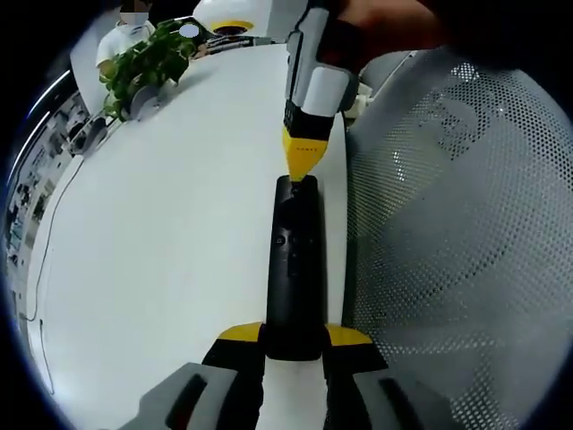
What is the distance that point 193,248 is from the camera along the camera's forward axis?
0.15 m

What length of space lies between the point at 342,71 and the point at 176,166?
21.7 centimetres

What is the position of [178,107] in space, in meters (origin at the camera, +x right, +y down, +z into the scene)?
(-0.261, -0.272, 0.293)

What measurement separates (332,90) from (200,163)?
177 millimetres

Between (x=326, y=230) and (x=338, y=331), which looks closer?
(x=338, y=331)

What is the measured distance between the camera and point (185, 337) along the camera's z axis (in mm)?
112

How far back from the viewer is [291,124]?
0.328 ft

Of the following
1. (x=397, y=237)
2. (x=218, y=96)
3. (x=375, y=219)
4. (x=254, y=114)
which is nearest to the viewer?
(x=397, y=237)

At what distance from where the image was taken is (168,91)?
1.235ft

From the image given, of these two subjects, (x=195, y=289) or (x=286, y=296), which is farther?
(x=195, y=289)

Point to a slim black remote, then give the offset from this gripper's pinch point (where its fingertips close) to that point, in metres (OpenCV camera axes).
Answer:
(294, 270), offset (0.001, -0.025, -0.007)

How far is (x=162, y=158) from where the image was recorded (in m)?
0.21

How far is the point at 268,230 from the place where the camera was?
154mm

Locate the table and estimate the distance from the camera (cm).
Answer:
(161,234), 15.3 cm

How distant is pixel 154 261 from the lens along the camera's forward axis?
0.14 metres

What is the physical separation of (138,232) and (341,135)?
270 mm

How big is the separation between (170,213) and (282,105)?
23.4cm

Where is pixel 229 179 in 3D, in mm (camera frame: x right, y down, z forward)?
(-68, -52, 181)

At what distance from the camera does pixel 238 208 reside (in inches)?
6.48
